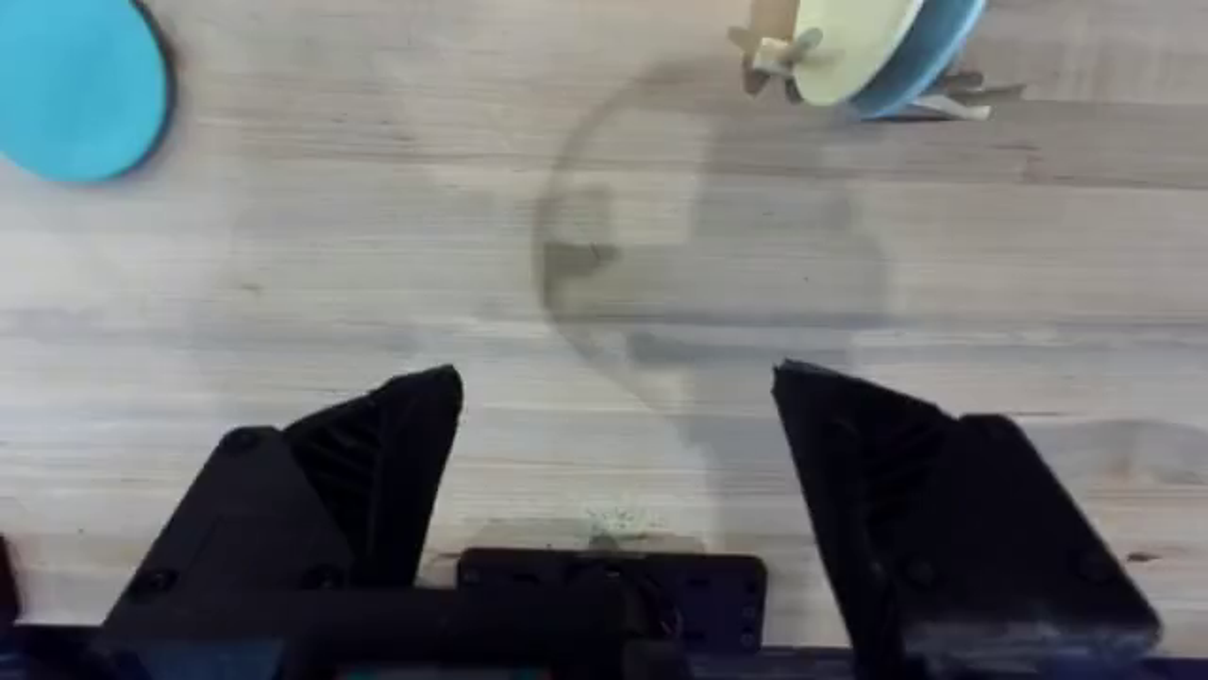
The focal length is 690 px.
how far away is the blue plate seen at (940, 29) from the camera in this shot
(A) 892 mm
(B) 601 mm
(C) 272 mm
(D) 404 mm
(C)
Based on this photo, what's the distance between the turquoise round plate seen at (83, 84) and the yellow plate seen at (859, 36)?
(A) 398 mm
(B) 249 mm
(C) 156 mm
(A)
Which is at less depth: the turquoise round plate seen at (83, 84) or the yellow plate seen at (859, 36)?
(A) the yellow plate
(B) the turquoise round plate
(A)
